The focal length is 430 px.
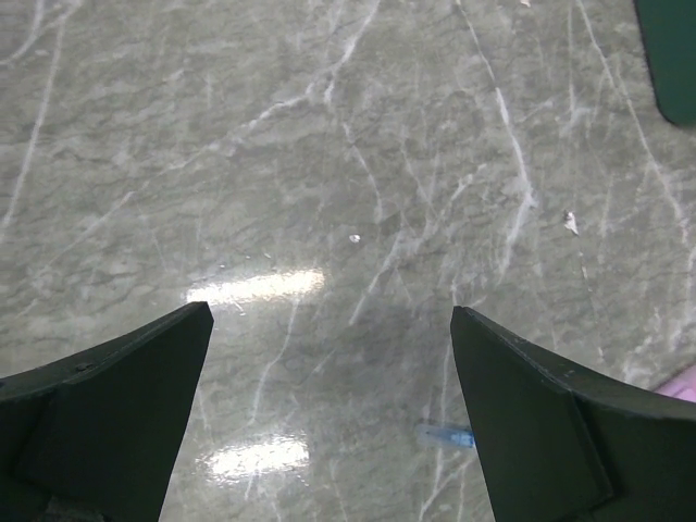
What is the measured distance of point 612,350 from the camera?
1.104 feet

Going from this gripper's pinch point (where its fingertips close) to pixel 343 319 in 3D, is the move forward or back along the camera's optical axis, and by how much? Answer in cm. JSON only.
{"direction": "forward", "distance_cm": 17.8}

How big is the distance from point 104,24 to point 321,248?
25.0 centimetres

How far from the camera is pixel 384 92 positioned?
1.131ft

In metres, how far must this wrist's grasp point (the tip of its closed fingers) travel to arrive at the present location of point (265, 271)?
0.187

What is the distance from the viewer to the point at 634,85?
14.06 inches

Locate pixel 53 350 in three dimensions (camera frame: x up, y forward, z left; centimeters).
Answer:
(-6.5, 31.4, 21.8)

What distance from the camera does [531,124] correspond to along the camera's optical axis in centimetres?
34.9

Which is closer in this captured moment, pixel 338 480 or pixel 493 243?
pixel 338 480

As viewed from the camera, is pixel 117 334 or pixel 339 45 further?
pixel 339 45

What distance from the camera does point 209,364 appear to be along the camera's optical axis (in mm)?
319

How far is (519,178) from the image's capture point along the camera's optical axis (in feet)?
1.130

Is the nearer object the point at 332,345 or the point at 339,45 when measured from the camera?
the point at 332,345

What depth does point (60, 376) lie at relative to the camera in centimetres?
8.1

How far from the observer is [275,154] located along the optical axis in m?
0.335

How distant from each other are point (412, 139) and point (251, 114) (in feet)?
0.427

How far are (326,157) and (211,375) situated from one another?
190 millimetres

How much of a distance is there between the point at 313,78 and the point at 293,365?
22.8cm

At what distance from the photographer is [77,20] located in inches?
13.24

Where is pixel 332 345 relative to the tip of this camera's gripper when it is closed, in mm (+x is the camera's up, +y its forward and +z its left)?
(-45, 176, 5)

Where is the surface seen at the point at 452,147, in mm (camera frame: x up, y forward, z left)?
(94, 344, -86)

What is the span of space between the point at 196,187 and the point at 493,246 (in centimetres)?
23.8

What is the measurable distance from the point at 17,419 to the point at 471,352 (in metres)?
0.108

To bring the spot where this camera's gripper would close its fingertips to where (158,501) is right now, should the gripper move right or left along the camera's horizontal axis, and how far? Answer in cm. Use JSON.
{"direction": "left", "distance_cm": 4.4}

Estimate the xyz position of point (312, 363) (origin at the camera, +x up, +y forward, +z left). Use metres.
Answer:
(-0.076, 0.323, 0.026)
